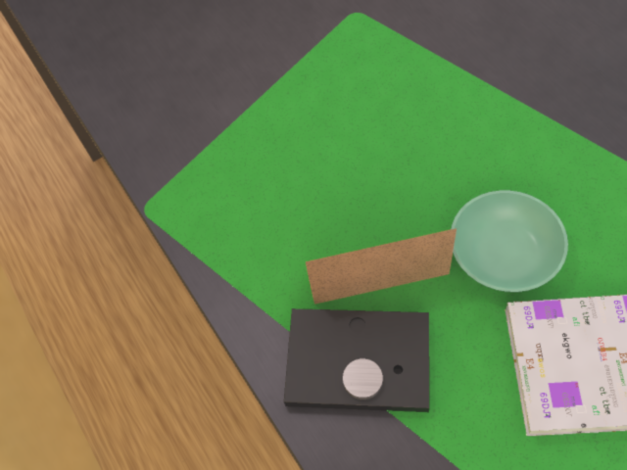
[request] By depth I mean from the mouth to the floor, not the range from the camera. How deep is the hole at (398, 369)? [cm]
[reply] 1
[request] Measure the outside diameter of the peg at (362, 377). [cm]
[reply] 4
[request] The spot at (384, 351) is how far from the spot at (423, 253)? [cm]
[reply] 10
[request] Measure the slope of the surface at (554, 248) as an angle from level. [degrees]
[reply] 51
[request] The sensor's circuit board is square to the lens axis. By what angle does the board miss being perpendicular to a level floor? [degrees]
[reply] 61
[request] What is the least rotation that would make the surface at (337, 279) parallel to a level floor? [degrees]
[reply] 90
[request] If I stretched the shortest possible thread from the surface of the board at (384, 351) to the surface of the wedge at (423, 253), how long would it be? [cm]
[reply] 1
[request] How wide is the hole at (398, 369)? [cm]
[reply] 1
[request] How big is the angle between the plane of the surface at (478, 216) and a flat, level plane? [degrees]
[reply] 46
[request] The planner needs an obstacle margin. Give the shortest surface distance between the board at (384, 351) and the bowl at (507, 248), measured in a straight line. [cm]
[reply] 5
